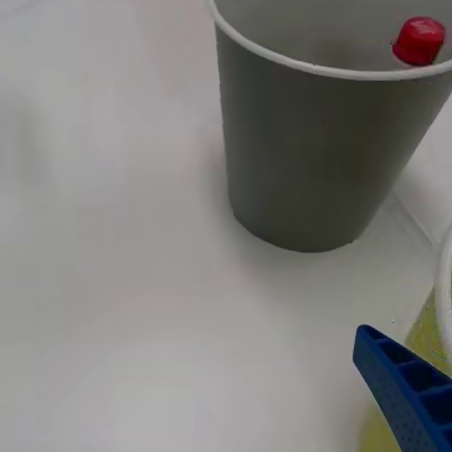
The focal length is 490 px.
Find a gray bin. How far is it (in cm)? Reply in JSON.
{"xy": [316, 108], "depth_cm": 32.2}
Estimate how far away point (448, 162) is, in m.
0.550
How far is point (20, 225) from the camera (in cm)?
50.8
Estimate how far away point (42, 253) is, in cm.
48.5
